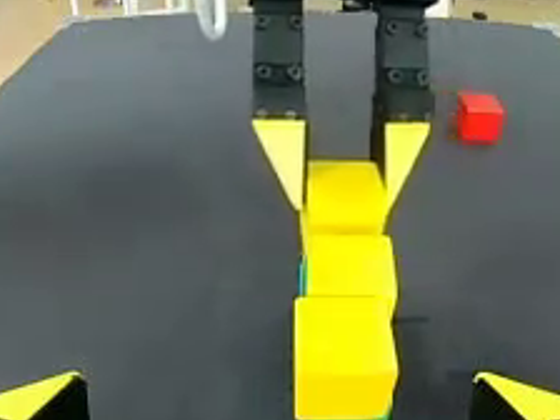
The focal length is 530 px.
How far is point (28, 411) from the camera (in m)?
0.08
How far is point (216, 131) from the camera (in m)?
0.42
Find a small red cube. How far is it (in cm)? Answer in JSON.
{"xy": [478, 116], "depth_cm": 40.2}
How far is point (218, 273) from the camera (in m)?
0.30
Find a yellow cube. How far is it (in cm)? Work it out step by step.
Position in the image: (346, 363)
Edges: (296, 359), (396, 359)
Size in pixels = 396 − 296 = 100 px
Actual size ≈ 2.9 cm
Distance from the camera = focal length × actual size ÷ size in pixels = 530 × 2.9 ÷ 100 = 15.4 cm
